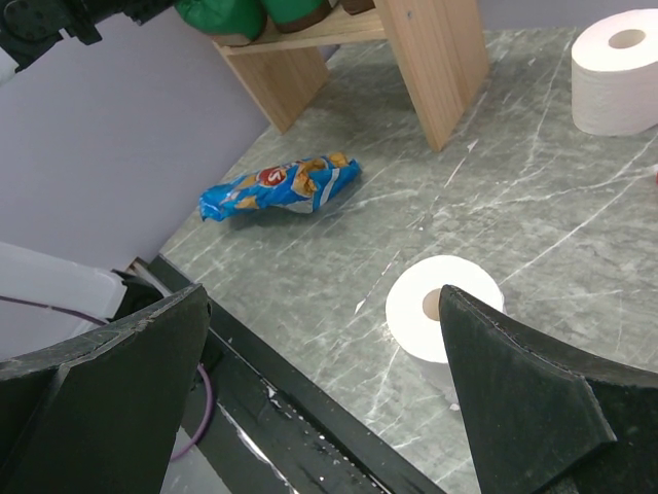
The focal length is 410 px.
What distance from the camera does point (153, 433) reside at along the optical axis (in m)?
0.106

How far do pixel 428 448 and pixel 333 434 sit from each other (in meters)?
0.112

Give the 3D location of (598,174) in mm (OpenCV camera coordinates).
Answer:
(325, -88, 496)

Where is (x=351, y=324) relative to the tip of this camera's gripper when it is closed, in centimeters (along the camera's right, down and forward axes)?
(2.4, 8.7, 38.6)

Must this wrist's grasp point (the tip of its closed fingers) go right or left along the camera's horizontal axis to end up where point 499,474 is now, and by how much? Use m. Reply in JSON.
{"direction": "right", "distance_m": 0.044}

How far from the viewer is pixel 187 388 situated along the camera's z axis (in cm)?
13.0

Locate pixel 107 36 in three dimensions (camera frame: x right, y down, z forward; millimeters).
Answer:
(-403, -366, 702)

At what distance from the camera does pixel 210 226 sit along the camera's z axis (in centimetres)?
81.8

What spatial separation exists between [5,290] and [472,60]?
0.716 metres

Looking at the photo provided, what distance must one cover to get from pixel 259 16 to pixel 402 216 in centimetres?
38.8

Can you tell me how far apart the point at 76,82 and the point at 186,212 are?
321 millimetres

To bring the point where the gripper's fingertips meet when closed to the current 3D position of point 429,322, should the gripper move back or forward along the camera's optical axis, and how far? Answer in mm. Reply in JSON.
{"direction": "forward", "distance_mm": 228}

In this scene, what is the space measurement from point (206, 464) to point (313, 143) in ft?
1.922

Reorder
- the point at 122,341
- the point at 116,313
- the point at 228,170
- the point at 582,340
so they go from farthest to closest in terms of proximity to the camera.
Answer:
the point at 228,170, the point at 116,313, the point at 582,340, the point at 122,341

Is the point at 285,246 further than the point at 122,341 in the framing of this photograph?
Yes

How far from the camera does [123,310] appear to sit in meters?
0.548

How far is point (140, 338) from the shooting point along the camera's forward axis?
99mm

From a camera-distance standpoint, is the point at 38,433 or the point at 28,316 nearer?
the point at 38,433

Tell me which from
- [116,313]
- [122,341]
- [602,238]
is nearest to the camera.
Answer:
[122,341]

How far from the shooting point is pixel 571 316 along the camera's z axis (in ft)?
1.376

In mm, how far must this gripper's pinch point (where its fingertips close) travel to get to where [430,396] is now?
342

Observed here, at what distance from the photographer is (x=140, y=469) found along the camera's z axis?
3.92 inches

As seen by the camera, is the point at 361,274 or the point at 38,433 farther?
the point at 361,274

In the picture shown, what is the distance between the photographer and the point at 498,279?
0.479 meters

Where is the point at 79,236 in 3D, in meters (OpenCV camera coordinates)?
(-0.497, -0.018, 0.773)

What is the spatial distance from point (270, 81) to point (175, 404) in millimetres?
812

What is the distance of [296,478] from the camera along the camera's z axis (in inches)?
17.74
